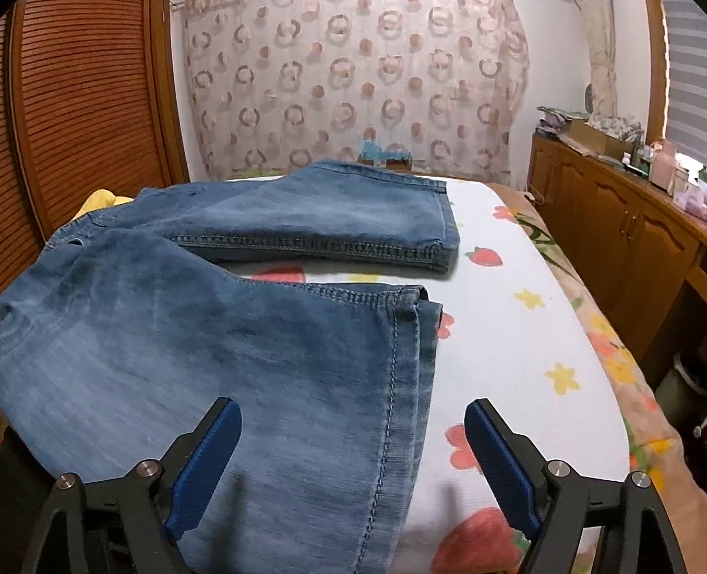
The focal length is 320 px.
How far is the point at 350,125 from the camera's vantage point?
73.56 inches

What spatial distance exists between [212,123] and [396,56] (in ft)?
4.133

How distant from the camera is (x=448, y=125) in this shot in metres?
1.757

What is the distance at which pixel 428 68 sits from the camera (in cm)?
159.5

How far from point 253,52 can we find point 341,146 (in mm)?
875

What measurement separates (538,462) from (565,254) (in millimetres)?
1765

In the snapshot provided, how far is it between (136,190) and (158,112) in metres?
0.366

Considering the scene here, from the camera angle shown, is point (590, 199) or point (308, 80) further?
point (308, 80)

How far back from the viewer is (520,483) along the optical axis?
0.066 metres

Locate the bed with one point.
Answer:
(512, 337)

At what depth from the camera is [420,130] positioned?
71.79 inches

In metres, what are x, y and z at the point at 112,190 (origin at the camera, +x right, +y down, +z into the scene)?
(-0.865, -0.374, 0.919)

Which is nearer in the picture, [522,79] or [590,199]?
[590,199]

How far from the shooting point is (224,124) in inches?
74.51

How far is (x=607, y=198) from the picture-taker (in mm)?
1058

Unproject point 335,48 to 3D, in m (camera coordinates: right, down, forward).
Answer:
(-0.105, -1.441, 1.588)

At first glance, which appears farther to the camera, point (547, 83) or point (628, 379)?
point (547, 83)

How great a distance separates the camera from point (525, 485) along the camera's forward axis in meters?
0.064
